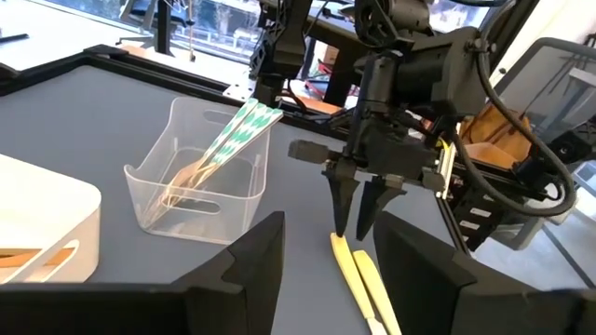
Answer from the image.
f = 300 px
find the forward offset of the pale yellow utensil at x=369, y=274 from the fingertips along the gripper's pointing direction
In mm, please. Approx. 192 millimeters.
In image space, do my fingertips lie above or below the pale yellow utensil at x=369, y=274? Above.
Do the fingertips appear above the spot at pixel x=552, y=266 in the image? Yes.
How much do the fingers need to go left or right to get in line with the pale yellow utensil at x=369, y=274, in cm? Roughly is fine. 7 centimeters to the right.
